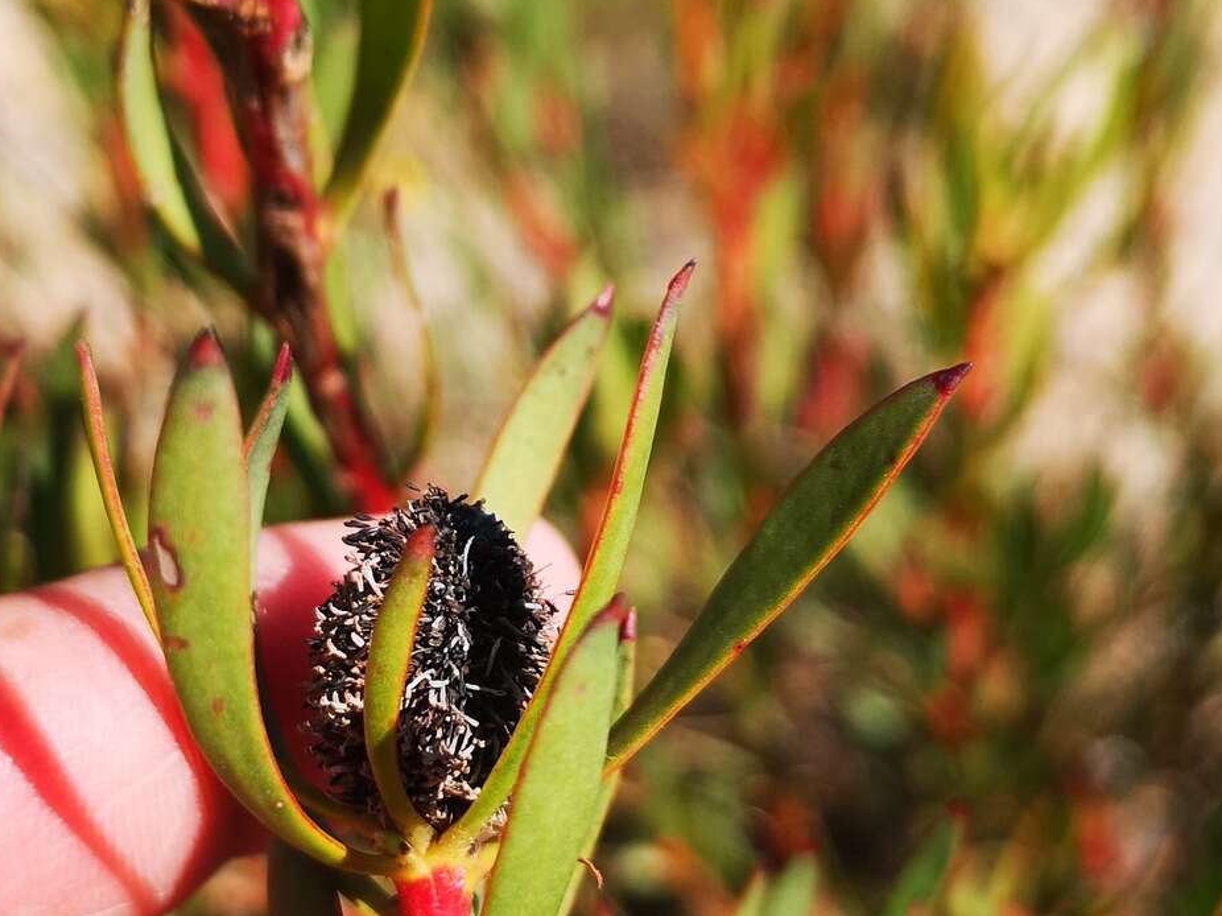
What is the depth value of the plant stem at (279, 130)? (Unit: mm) 107 millimeters.
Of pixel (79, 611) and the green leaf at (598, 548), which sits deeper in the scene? Pixel (79, 611).
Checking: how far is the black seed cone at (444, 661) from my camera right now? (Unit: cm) 10.6 centimeters.
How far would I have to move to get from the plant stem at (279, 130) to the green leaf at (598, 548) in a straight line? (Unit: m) 0.032 meters.
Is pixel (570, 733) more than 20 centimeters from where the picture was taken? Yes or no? No.
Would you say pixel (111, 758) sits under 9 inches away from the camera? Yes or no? Yes.
